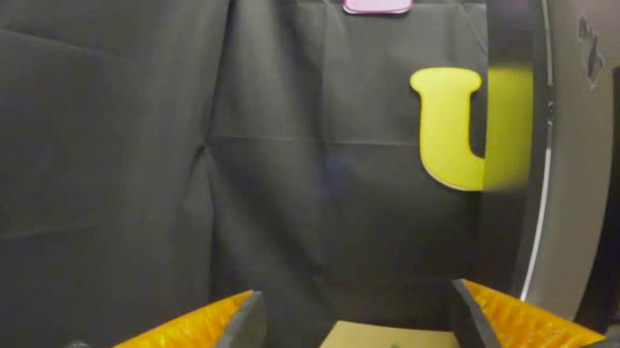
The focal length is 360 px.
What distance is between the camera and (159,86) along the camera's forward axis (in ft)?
2.947

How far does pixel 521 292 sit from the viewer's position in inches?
13.60

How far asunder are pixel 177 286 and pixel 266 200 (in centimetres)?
41.6

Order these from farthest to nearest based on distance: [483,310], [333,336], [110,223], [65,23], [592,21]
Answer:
[333,336] > [110,223] > [65,23] > [592,21] > [483,310]

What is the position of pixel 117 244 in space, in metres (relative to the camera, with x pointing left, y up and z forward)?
(0.482, -0.219, 0.796)

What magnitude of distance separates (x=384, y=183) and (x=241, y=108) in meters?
0.520

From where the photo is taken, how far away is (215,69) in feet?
3.696

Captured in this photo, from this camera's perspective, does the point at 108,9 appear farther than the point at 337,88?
No

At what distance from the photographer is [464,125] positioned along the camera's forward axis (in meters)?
0.867

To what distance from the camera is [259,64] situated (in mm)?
1100

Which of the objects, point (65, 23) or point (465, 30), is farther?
point (465, 30)

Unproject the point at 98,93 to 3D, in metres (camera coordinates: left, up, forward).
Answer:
(0.500, 0.188, 0.715)

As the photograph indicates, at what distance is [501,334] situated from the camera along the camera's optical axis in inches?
4.19

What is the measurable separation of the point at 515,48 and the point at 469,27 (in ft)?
2.082

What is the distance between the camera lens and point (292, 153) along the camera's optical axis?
1067 mm

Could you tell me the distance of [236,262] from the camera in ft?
3.791

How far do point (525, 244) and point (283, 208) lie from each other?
0.810 metres

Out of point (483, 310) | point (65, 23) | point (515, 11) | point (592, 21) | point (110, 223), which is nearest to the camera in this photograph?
point (483, 310)

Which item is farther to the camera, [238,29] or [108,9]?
[238,29]

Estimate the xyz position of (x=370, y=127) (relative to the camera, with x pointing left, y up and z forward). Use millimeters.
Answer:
(-170, 147, 989)

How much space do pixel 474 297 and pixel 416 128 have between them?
859 millimetres

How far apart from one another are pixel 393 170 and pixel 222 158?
538 mm

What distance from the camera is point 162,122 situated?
92.4 cm
